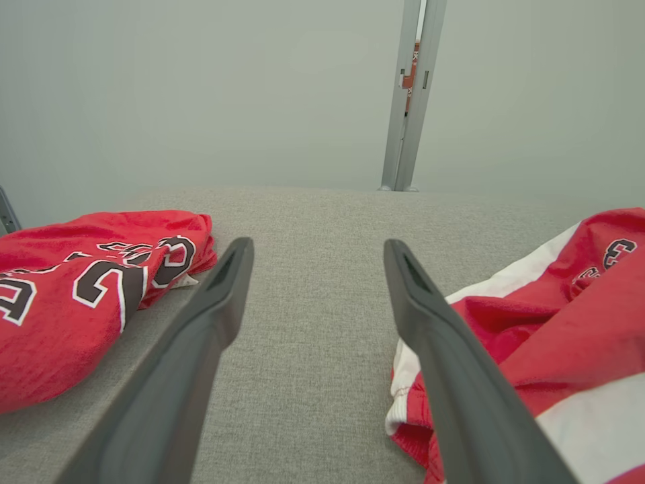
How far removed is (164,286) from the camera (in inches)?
9.59

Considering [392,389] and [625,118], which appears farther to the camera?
[625,118]

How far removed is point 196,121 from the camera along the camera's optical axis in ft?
2.307

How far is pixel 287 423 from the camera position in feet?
0.631

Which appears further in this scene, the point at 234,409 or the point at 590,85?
the point at 590,85

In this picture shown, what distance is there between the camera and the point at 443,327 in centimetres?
7.5

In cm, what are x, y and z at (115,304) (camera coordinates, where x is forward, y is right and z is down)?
(20.1, -13.0, 4.0)

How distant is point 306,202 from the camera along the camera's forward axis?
421 millimetres

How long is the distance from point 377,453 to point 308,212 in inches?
10.43

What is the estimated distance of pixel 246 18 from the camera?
60.3 cm

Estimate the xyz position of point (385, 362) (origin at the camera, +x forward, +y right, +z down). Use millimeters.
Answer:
(226, 42, 82)

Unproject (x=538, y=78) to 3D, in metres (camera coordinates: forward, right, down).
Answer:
(0.671, 0.446, -0.337)

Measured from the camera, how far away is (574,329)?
18.0cm

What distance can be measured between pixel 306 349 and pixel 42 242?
246 mm

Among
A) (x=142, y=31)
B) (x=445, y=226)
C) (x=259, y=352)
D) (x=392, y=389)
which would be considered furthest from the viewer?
(x=142, y=31)

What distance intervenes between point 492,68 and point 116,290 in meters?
0.765

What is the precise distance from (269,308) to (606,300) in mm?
218

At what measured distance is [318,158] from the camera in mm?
759

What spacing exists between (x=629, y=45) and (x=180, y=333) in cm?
95.4

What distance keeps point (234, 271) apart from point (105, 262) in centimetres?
18.1

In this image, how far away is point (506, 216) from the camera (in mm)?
404

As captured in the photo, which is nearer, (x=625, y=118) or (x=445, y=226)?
(x=445, y=226)

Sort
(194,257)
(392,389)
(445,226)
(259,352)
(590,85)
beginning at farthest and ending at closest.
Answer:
(590,85)
(445,226)
(194,257)
(259,352)
(392,389)
